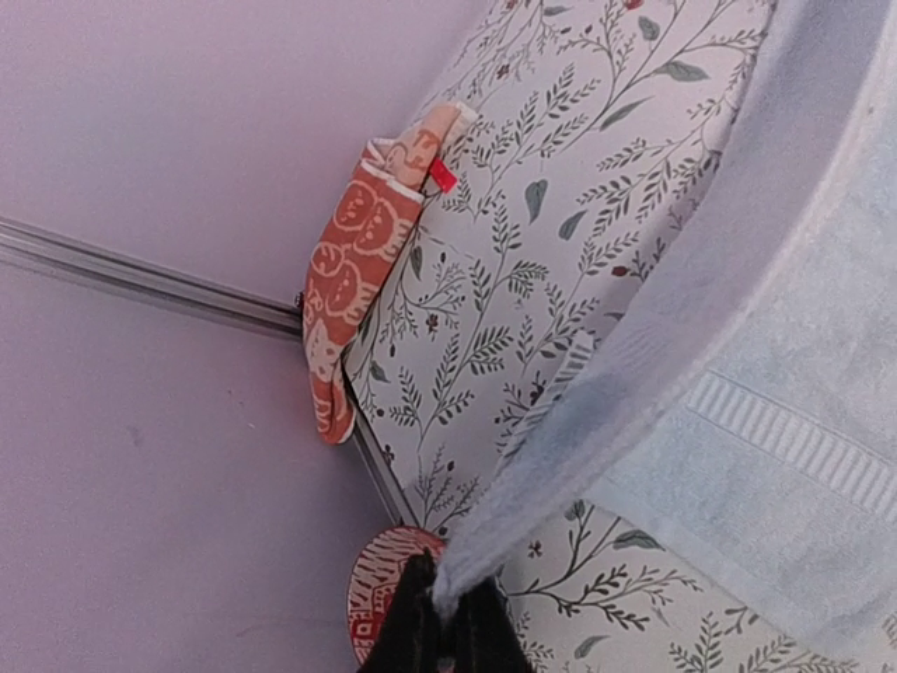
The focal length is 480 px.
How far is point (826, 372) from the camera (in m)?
0.160
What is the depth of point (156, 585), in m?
0.228
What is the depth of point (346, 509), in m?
0.383
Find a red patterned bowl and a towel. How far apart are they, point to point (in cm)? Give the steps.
Red patterned bowl: at (379, 567), depth ≈ 26.8 cm
Towel: at (372, 223), depth ≈ 38.1 cm
Difference across the image ≈ 23.3 cm
Depth difference = 38.1 - 26.8 = 11.3 cm
Straight-line distance = sqrt(difference across the image^2 + depth difference^2) = sqrt(23.3^2 + 11.3^2) = 25.9 cm
